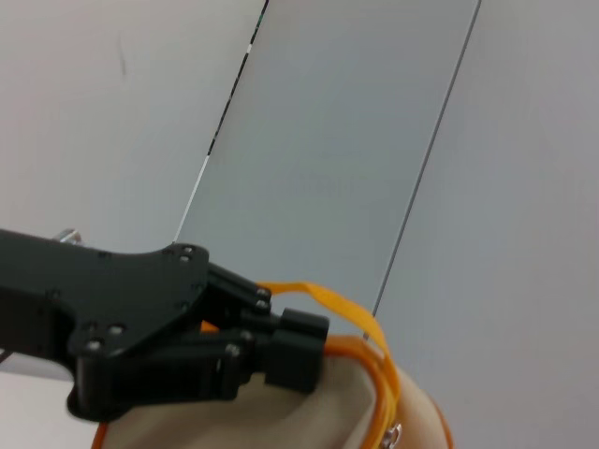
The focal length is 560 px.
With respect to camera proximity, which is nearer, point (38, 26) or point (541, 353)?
point (541, 353)

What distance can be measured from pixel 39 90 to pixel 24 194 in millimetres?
133

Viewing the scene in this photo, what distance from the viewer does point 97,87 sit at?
76.5cm

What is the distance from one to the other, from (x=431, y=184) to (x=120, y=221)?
18.25 inches

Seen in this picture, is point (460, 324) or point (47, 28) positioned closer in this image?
point (460, 324)

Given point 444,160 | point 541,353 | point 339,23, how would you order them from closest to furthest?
1. point 541,353
2. point 444,160
3. point 339,23

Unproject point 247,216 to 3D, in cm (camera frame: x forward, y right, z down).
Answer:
(76.2, -7.9, -1.3)

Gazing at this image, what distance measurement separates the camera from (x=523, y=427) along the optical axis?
1.460ft

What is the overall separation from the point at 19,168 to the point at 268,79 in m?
0.357

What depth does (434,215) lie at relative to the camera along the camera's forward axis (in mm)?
557

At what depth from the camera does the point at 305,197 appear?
27.35 inches

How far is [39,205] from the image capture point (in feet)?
2.442

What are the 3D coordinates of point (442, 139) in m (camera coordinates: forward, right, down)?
(0.584, 0.140, -0.089)

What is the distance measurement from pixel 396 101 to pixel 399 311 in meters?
0.247

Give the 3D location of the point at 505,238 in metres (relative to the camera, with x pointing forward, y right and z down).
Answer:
(0.501, 0.176, 0.012)

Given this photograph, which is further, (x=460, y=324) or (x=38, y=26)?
(x=38, y=26)

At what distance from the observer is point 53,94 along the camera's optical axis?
28.80 inches

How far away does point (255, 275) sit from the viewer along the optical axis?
27.79 inches

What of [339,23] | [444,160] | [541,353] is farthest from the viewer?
[339,23]

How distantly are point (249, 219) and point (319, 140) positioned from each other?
0.142 metres

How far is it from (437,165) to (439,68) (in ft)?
0.386

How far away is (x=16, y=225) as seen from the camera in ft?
2.398

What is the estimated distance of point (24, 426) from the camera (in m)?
0.582
